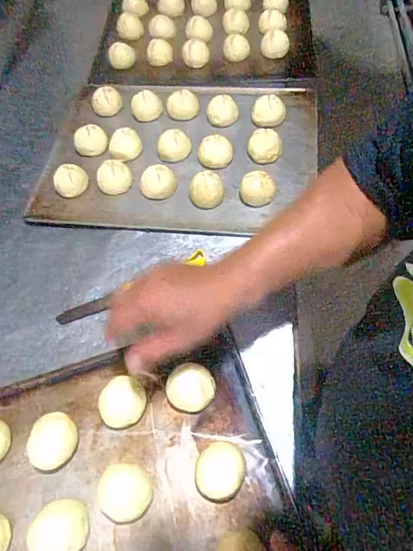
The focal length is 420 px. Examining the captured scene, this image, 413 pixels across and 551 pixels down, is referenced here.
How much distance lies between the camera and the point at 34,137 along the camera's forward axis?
755 mm

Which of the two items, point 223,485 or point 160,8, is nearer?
point 223,485

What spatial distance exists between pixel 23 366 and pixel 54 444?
0.423 feet

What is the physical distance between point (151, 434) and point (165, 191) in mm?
352

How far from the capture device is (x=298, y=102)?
755 mm

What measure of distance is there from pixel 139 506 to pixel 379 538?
234 mm

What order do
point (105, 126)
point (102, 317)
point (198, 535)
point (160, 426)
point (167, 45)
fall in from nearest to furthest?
point (198, 535) → point (160, 426) → point (102, 317) → point (105, 126) → point (167, 45)

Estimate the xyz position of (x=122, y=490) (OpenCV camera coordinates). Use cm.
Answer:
(-8.7, 22.0, 45.1)

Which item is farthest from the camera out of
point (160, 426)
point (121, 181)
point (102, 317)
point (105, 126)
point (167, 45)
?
point (167, 45)

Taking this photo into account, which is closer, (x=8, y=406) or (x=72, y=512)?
(x=72, y=512)

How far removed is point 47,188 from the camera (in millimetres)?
683

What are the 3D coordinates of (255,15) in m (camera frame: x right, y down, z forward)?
(0.106, -0.563, 0.867)

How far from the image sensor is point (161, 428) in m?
0.497

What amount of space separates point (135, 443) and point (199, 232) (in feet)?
0.978

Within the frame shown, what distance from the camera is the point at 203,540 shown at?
17.27 inches

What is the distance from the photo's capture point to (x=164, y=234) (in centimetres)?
63.1

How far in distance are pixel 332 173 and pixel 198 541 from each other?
0.398 metres

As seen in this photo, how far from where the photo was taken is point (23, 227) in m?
0.665

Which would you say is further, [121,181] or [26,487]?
[121,181]

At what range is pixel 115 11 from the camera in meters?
0.848

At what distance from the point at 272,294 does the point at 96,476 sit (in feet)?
0.925

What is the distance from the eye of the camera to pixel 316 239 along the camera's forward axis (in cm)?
41.7

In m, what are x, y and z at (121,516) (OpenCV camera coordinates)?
(-0.086, 0.243, 0.445)
